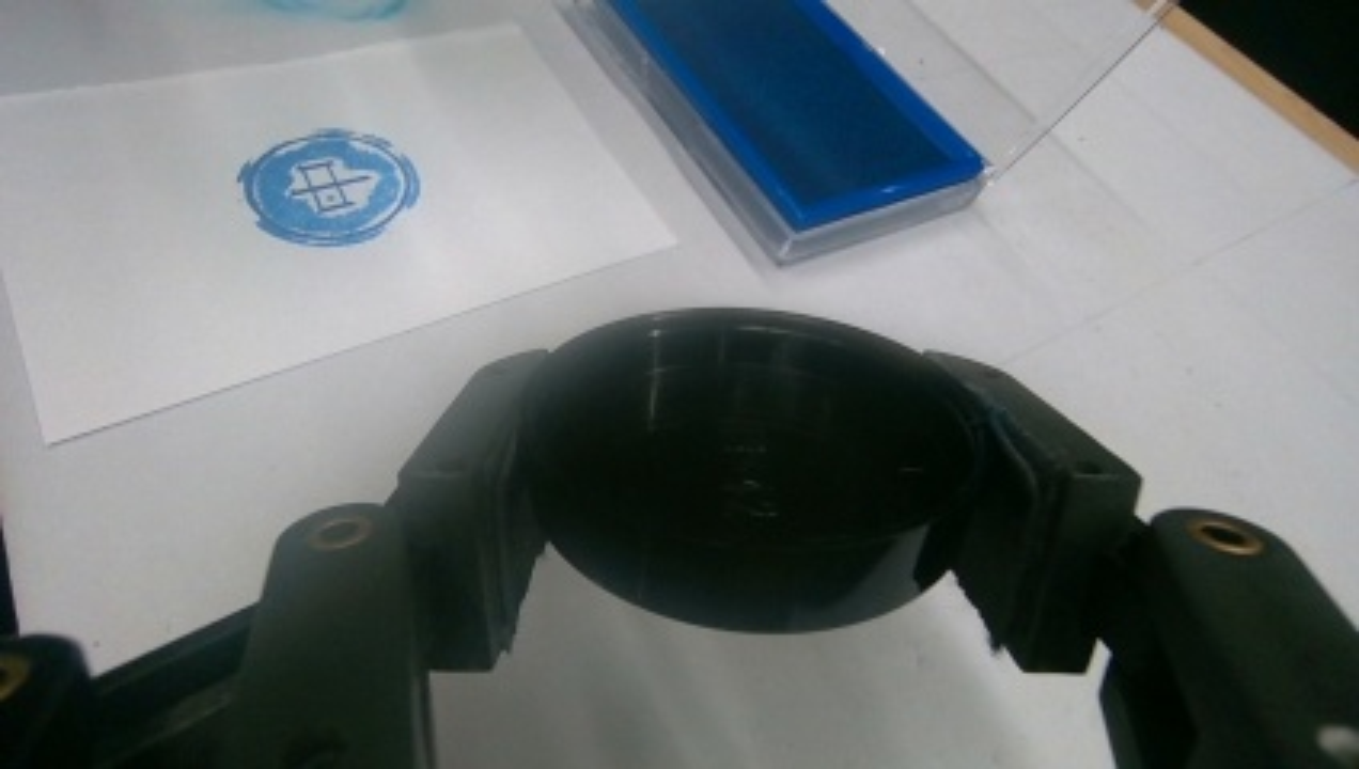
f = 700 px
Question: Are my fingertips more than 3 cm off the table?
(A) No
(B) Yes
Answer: B

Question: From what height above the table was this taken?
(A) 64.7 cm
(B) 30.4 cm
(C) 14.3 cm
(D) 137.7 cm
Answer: C

